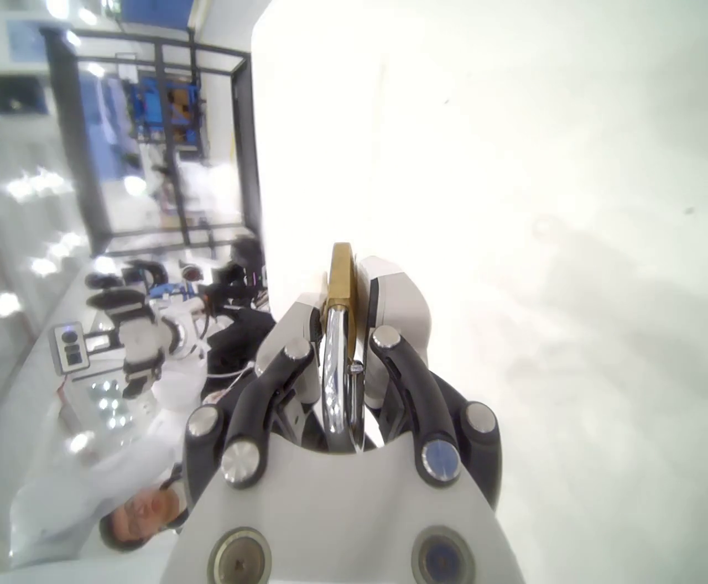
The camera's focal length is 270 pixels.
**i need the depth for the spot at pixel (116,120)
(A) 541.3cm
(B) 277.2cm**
B

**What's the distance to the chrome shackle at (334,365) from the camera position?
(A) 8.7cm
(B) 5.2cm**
A

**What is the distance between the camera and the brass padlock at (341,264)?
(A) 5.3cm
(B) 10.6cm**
B

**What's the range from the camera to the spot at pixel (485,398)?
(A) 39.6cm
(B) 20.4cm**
B

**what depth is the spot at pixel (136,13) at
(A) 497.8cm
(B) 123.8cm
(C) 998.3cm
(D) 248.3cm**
D

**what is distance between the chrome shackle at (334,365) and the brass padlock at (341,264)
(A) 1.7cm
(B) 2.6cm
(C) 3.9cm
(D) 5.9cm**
C

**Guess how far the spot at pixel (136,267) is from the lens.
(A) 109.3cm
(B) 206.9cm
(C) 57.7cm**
B

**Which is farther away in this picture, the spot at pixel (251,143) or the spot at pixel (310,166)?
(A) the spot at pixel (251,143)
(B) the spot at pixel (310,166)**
A

